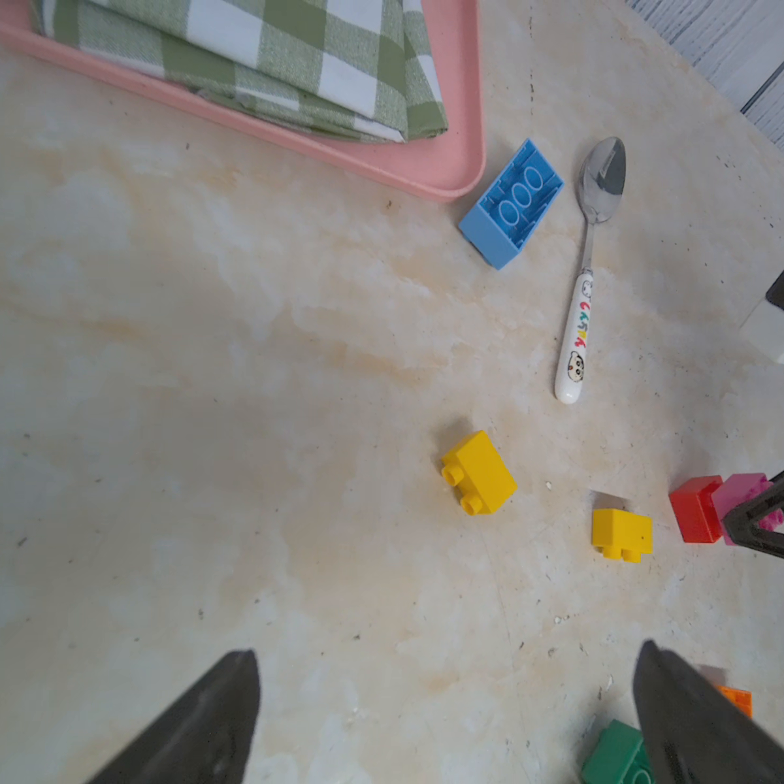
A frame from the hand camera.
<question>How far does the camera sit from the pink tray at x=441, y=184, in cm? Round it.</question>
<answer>About 24 cm</answer>
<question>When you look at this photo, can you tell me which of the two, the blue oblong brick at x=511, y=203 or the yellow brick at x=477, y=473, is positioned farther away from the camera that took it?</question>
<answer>The blue oblong brick</answer>
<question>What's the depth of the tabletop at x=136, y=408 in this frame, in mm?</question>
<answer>About 153 mm</answer>
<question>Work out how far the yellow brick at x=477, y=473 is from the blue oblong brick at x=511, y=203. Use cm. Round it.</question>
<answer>About 13 cm</answer>
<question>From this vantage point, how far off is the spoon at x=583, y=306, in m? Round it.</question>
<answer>About 0.27 m</answer>
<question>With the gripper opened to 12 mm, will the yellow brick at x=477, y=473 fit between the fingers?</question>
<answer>No</answer>
